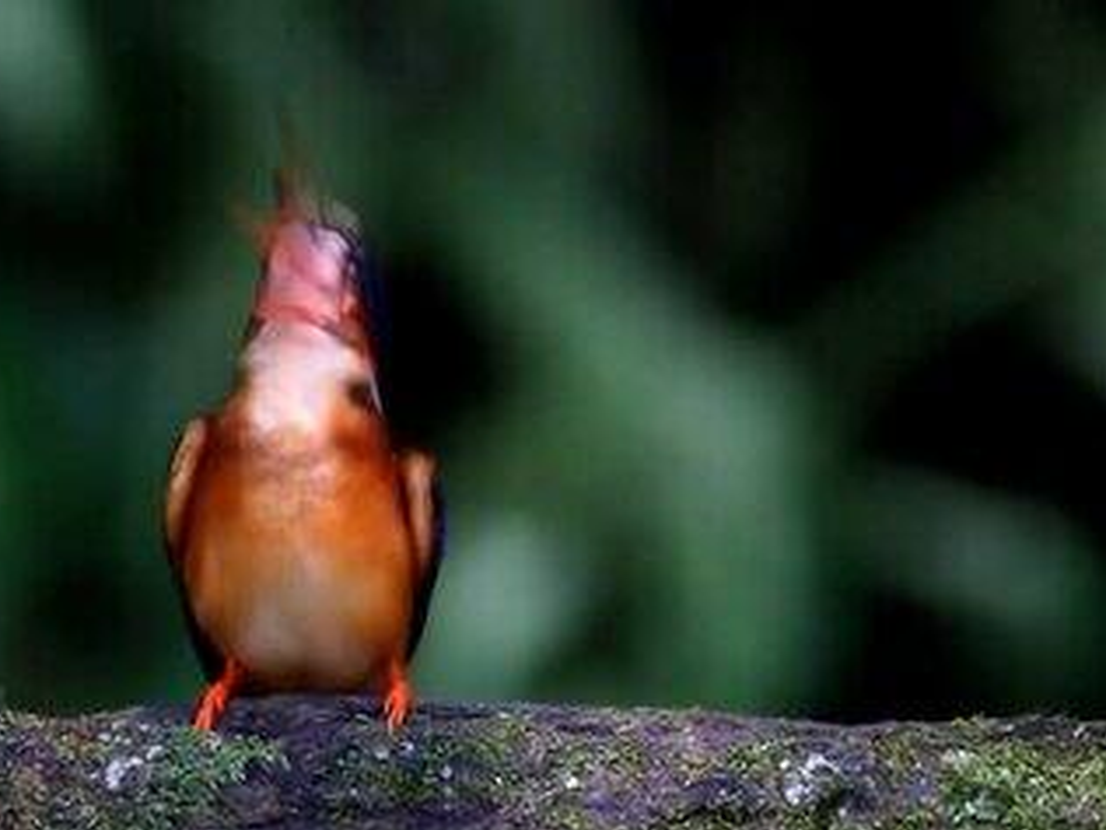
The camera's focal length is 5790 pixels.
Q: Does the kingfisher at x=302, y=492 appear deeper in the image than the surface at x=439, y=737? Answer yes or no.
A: Yes
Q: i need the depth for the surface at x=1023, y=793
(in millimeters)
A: Roughly 880 mm.
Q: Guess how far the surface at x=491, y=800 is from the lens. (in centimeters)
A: About 88.0 cm.
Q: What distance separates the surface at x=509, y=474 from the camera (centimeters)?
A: 128.4 cm from the camera.
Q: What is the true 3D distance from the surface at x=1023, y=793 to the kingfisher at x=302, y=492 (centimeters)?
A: I'd say 20.1 cm.
